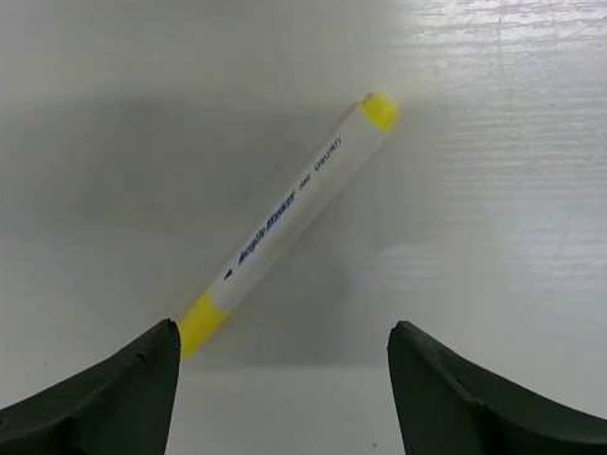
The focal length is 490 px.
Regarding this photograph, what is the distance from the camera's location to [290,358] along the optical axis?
19.6 centimetres

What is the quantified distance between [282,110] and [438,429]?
104 mm

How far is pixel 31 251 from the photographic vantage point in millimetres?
187

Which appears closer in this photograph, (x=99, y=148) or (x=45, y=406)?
(x=45, y=406)

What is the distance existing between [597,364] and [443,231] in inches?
3.28

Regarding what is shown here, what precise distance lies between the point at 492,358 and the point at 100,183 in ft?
0.524

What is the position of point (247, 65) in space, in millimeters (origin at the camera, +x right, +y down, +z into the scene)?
(-17, -50, 154)

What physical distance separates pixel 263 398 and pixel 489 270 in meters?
0.106

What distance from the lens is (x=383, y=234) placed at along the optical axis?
0.172m

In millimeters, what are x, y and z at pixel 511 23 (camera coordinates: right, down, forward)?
(59, -58, 144)

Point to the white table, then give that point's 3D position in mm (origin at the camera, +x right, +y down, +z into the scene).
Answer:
(535,103), at (70, -37, 151)

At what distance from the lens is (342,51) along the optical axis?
0.150 metres

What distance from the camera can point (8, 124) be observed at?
16.8cm

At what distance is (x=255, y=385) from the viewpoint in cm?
20.4

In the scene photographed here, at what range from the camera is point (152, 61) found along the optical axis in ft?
0.512

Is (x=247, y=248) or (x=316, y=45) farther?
(x=247, y=248)

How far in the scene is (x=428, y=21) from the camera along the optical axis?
0.145m

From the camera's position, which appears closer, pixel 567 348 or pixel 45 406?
pixel 45 406
